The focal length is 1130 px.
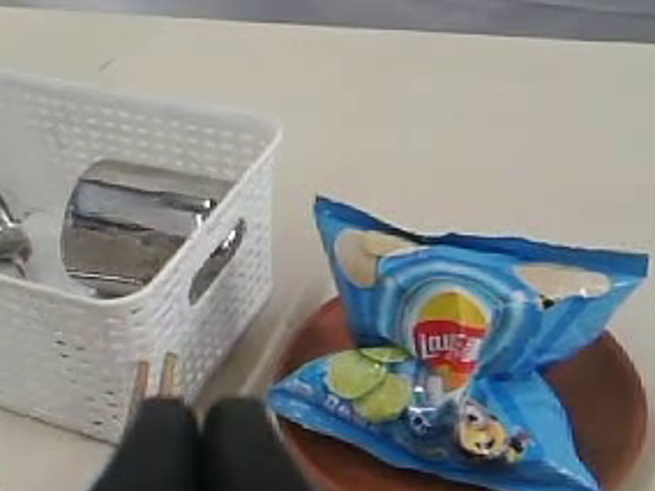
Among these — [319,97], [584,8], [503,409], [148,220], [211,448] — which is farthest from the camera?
[584,8]

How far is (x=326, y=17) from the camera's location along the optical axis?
1.083 metres

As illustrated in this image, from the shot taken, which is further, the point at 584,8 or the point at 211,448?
the point at 584,8

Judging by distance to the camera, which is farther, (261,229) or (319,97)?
(319,97)

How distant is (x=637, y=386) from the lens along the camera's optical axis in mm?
487

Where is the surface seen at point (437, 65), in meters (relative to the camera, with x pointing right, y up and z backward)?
(0.068, 0.114, -0.728)

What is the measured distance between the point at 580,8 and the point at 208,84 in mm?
419

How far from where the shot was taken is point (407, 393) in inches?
17.66

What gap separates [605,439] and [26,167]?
1.050ft

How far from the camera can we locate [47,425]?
0.505 metres

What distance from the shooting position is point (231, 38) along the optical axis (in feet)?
2.543

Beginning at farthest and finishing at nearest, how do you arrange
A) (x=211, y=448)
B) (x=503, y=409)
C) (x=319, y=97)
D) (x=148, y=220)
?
(x=319, y=97) → (x=148, y=220) → (x=503, y=409) → (x=211, y=448)

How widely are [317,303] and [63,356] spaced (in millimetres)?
144

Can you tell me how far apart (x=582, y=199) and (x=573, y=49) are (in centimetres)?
15.5

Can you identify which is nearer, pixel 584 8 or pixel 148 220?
pixel 148 220

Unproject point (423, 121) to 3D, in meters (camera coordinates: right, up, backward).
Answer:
(0.056, 0.074, -0.680)

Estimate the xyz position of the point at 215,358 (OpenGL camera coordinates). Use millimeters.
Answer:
(-52, -52, -526)

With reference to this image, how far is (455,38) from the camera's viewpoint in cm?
75.5

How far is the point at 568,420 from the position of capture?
1.589 feet

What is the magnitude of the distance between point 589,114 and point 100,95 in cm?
28.8

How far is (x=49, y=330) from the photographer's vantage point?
1.489 ft

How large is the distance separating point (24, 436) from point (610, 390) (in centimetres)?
25.0

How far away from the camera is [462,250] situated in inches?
17.94
